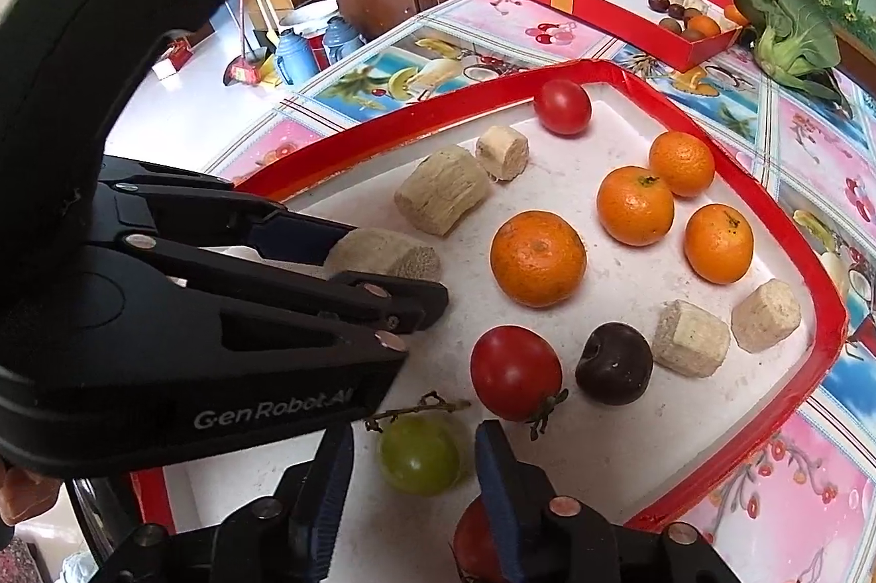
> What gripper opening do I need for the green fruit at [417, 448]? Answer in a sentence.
A gripper closing on the green fruit at [417, 448] needs an opening of about 25 millimetres.
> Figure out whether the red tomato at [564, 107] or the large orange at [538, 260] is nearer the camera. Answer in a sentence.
In this photo, of the large orange at [538, 260] and the red tomato at [564, 107], the one closer to the camera is the large orange.
